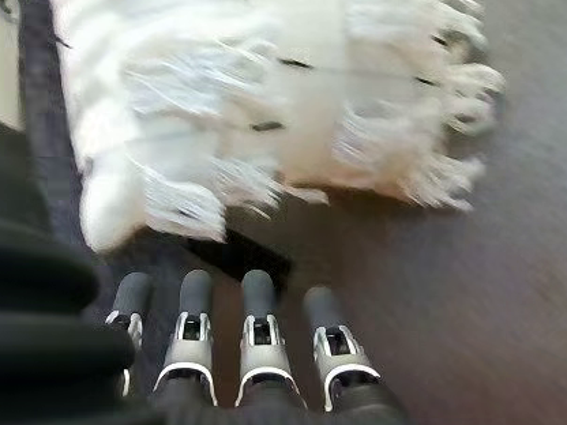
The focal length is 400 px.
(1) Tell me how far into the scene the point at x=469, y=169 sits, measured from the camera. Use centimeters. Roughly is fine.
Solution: 46 centimetres.
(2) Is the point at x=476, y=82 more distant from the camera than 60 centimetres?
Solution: No.
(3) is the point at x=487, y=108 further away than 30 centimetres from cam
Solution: Yes.
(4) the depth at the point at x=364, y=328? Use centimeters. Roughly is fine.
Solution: 57 centimetres.
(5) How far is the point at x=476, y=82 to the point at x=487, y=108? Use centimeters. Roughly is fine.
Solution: 3 centimetres.
